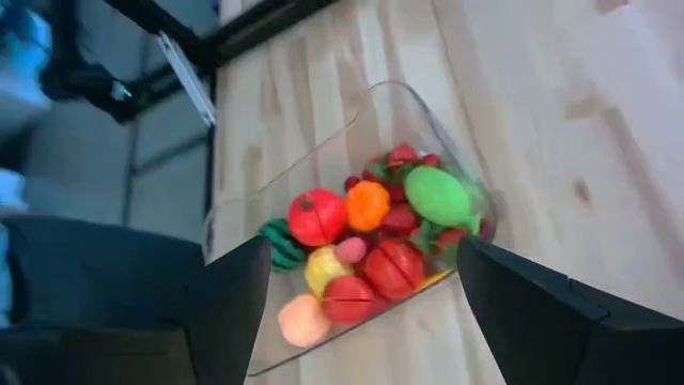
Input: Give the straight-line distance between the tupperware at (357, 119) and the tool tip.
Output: About 34.3 centimeters
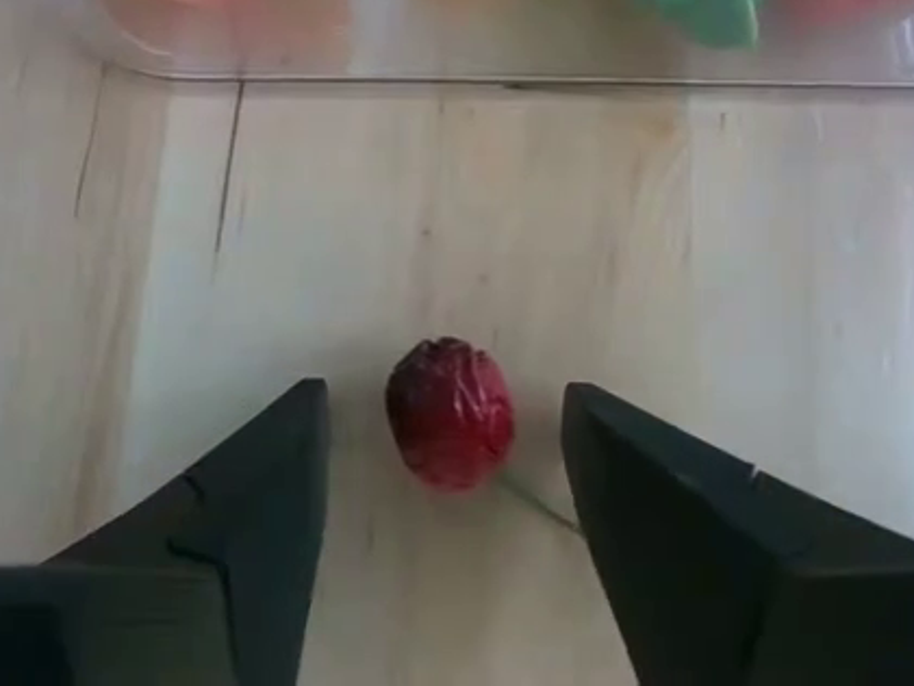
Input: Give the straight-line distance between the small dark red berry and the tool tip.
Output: About 1.6 centimeters
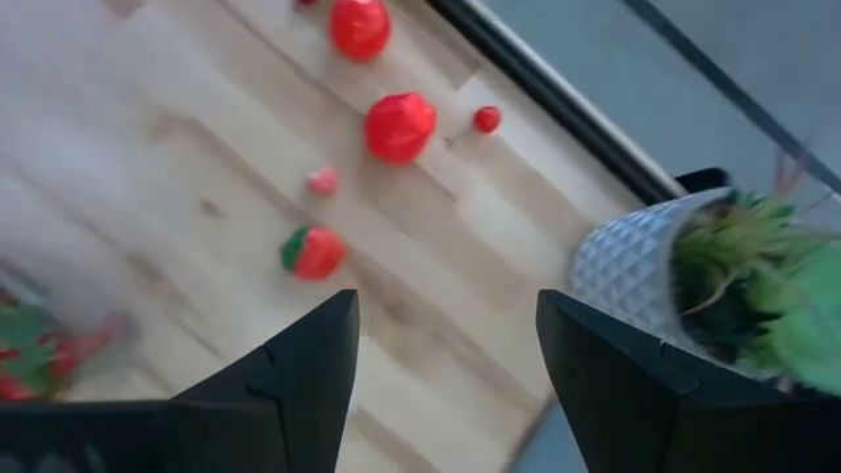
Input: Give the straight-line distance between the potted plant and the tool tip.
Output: About 24.5 centimeters
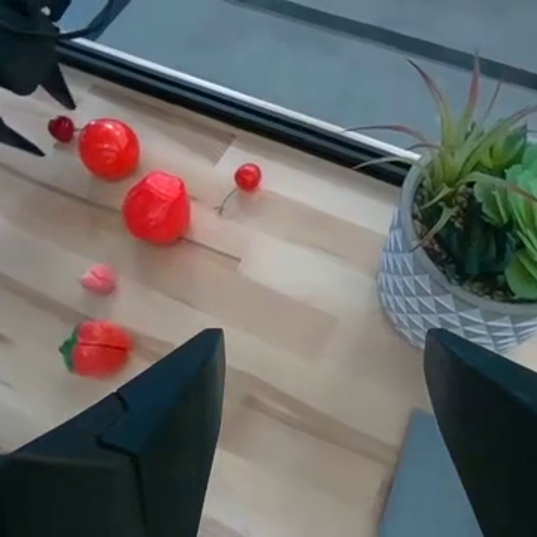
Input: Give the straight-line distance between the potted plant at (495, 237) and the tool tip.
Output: About 18.6 centimeters
